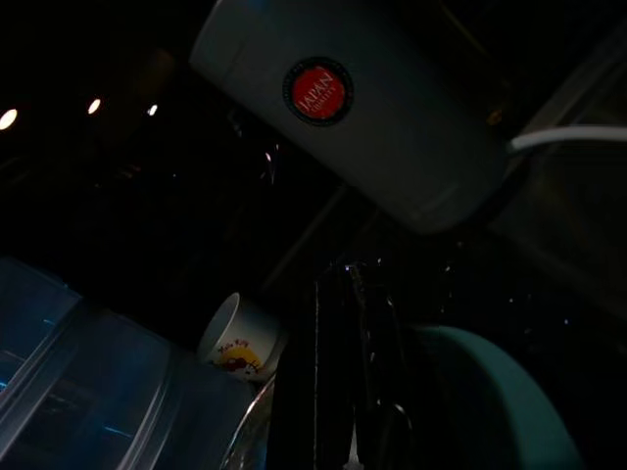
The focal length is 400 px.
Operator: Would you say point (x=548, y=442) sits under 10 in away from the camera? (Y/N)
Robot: Y
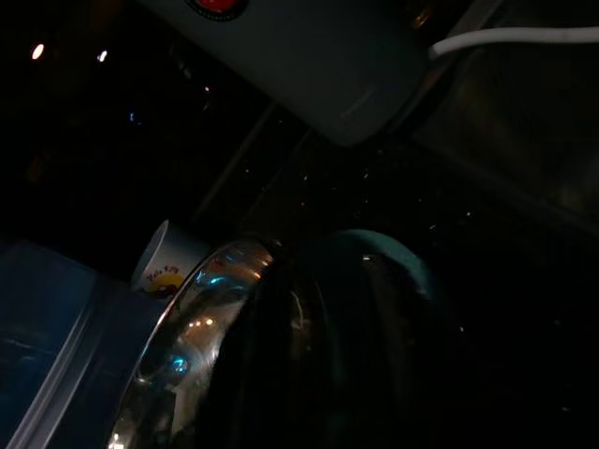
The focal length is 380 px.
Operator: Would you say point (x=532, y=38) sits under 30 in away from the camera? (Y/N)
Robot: Y
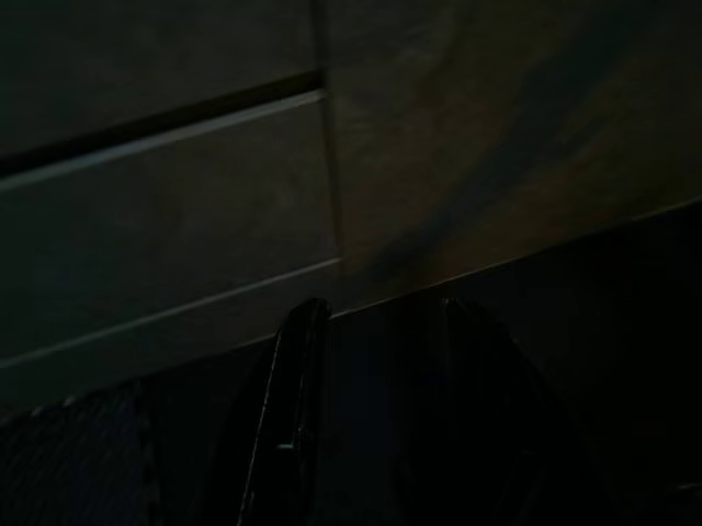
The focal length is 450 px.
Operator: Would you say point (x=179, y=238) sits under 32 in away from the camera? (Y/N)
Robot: Y
